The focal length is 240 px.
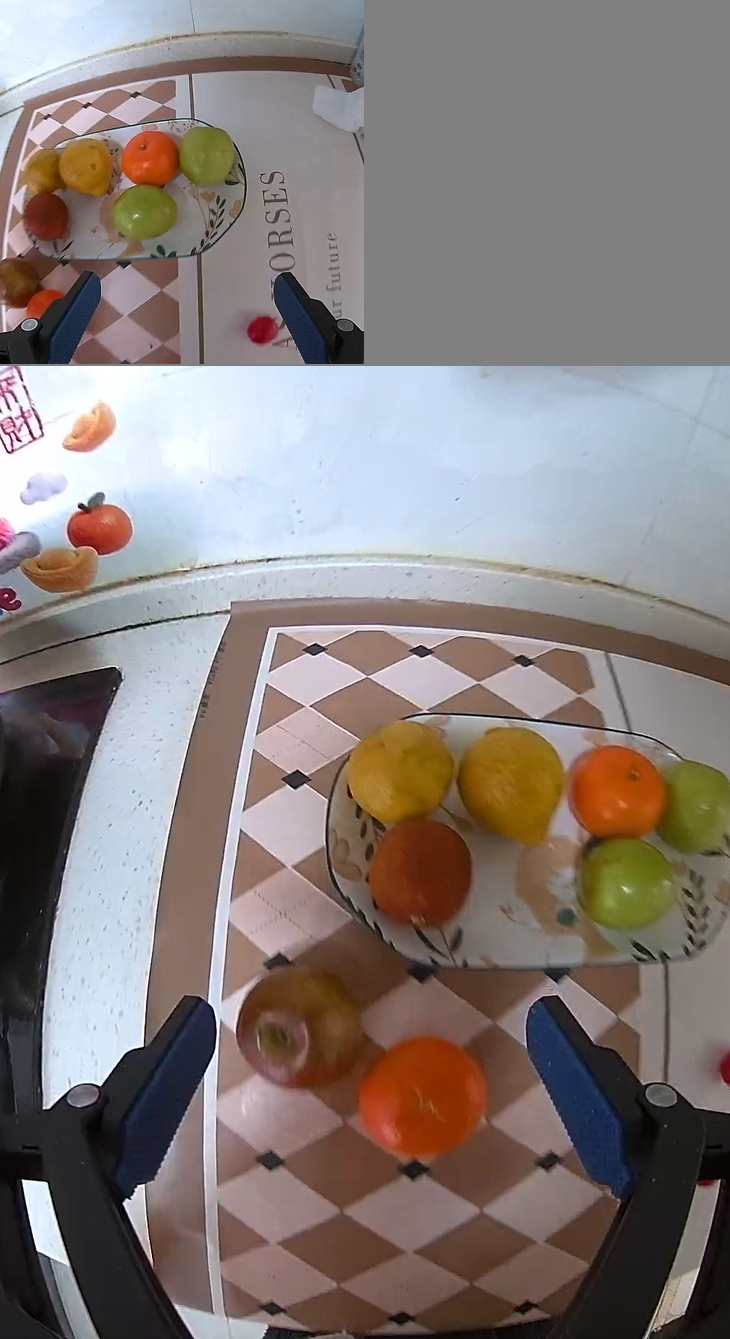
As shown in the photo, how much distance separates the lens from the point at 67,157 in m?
0.236

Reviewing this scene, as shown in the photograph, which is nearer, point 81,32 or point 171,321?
point 171,321

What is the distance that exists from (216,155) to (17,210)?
0.974 feet

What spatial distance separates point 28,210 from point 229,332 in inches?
9.88

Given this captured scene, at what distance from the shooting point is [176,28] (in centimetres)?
31.2

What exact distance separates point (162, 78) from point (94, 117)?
11.8 cm

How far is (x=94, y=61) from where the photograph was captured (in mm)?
341

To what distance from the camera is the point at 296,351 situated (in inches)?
7.26

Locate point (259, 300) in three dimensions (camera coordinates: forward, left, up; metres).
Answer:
(0.215, -0.079, -0.118)

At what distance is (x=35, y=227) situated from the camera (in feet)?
0.735

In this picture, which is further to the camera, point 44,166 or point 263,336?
point 44,166

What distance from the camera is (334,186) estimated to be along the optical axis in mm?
248

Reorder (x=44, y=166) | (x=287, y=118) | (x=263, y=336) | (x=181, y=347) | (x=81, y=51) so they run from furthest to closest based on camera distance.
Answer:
(x=81, y=51) → (x=287, y=118) → (x=44, y=166) → (x=181, y=347) → (x=263, y=336)

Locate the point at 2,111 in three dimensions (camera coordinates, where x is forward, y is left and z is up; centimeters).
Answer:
(39.9, 38.1, 16.3)

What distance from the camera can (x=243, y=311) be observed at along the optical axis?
212 mm

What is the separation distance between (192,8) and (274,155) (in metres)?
0.234

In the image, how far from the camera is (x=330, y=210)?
0.238 meters

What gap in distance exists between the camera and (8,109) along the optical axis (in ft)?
1.311

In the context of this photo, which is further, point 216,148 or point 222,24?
point 222,24

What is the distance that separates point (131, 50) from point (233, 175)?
9.98 inches

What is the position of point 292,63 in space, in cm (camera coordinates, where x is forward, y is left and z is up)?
(33.1, -17.7, 19.7)

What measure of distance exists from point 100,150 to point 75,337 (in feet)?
0.641

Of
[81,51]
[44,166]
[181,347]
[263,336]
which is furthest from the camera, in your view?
[81,51]
